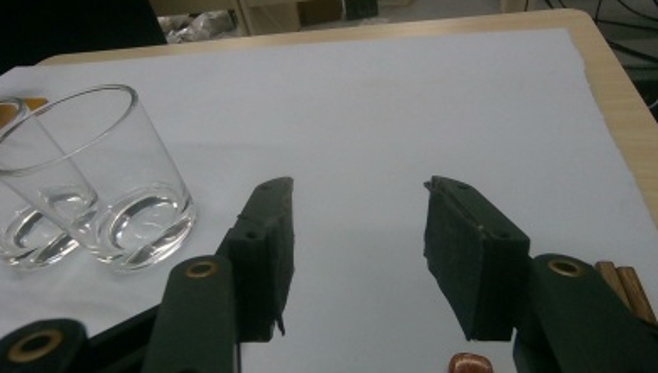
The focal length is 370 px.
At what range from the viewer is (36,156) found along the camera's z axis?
20.0cm

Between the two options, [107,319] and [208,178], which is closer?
[107,319]

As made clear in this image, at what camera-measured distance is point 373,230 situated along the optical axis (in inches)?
8.04

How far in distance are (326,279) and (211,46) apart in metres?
0.43

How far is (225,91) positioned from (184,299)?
12.60 inches

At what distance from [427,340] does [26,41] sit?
168.3 cm

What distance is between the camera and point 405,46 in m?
0.35

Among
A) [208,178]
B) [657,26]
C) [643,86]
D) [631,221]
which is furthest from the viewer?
[657,26]

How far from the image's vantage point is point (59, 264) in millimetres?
229

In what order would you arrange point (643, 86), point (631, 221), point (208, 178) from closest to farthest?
point (631, 221) → point (208, 178) → point (643, 86)

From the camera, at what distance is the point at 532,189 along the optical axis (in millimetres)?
205

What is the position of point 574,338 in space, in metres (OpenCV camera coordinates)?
(0.035, 0.021, 0.052)

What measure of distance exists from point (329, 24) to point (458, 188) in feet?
7.72

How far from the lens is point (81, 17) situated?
1.38 meters

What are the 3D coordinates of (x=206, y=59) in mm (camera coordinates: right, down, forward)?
(-140, -145, 416)

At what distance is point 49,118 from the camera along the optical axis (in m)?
0.20

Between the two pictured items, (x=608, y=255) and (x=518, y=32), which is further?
(x=518, y=32)

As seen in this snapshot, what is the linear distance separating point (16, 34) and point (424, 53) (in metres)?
1.53

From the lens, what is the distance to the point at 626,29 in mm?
1564

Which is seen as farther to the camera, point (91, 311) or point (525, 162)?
point (525, 162)

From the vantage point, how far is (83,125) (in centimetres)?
21.0

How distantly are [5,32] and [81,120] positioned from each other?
1.46 metres

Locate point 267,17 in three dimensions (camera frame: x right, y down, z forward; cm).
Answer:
(-31.6, -86.8, 186.5)
